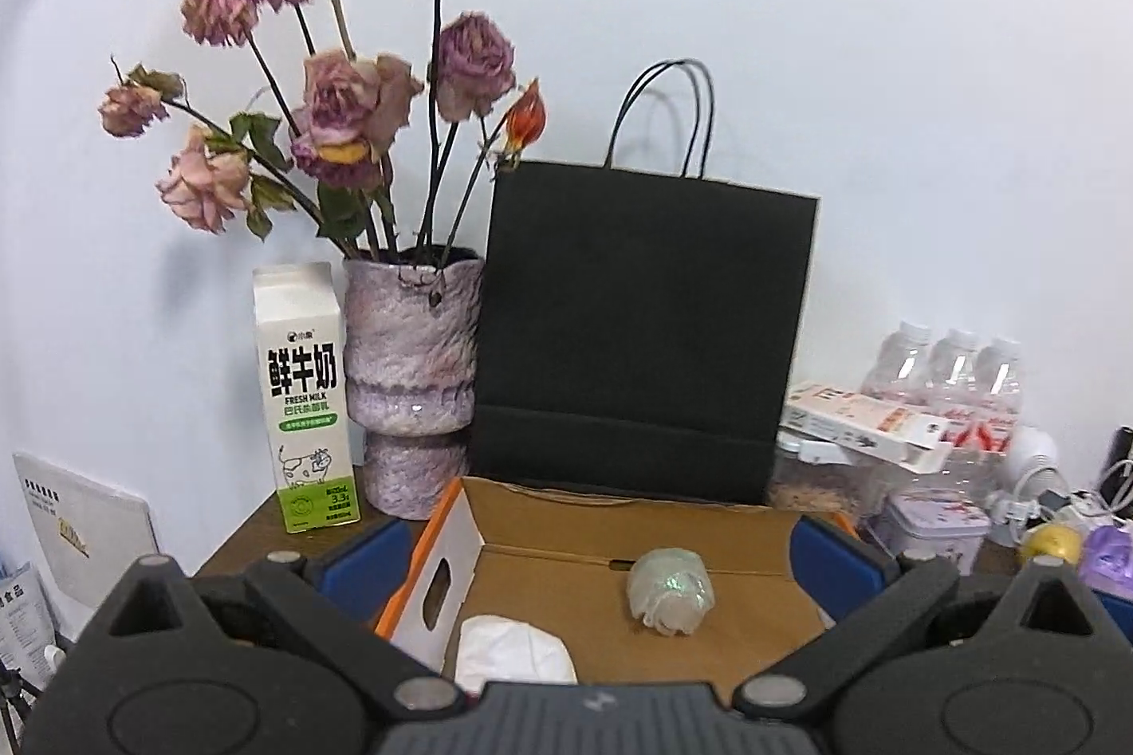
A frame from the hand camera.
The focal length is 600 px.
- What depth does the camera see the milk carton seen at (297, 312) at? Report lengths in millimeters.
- 431 millimeters.
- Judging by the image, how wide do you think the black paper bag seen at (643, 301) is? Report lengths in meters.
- 0.248 meters.
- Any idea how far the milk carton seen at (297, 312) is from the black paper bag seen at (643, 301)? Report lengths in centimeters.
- 27.7 centimeters.
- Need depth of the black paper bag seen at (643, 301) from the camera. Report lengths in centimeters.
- 45.5 centimeters.
